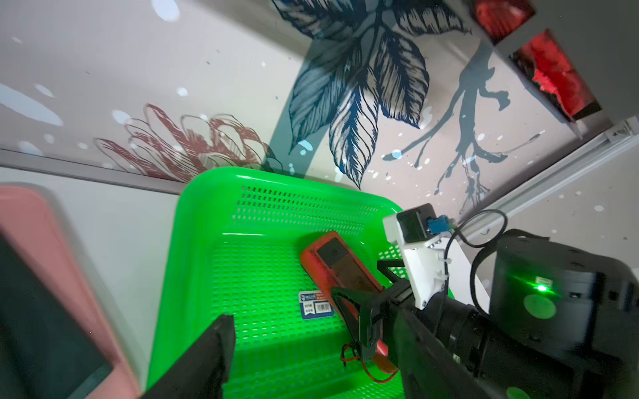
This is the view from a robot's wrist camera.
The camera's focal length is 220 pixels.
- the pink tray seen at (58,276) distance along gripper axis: 0.094 m.
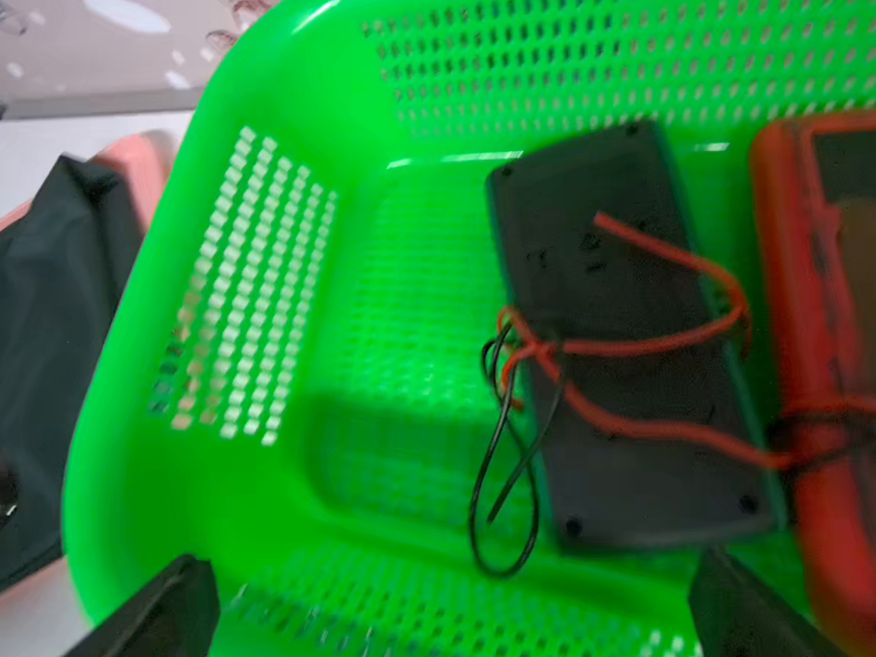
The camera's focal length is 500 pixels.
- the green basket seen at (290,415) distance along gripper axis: 0.138 m.
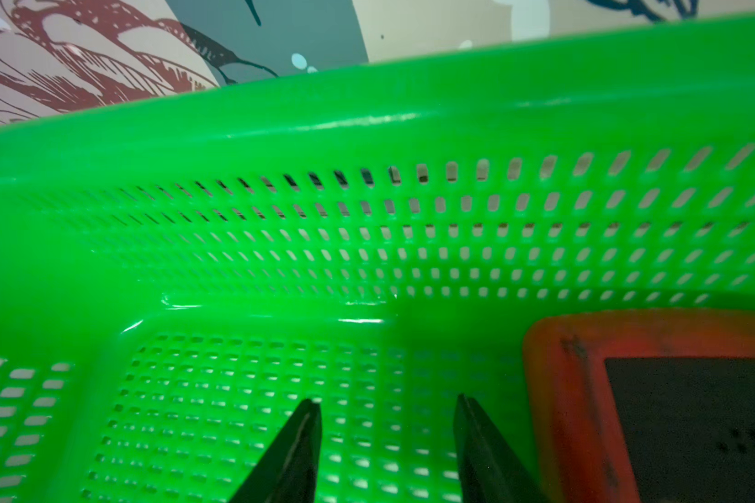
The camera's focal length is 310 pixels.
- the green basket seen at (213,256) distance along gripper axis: 0.047 m.
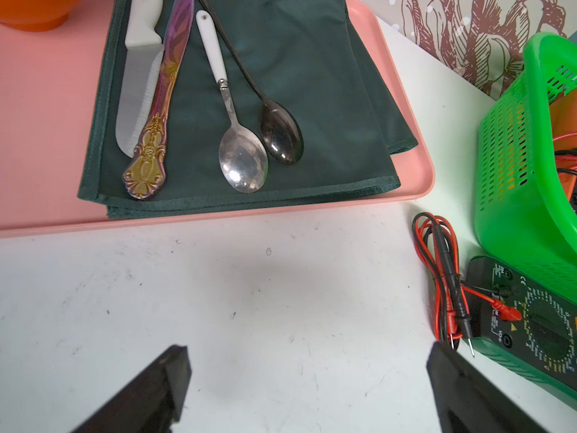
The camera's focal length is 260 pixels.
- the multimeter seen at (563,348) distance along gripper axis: 0.082 m.
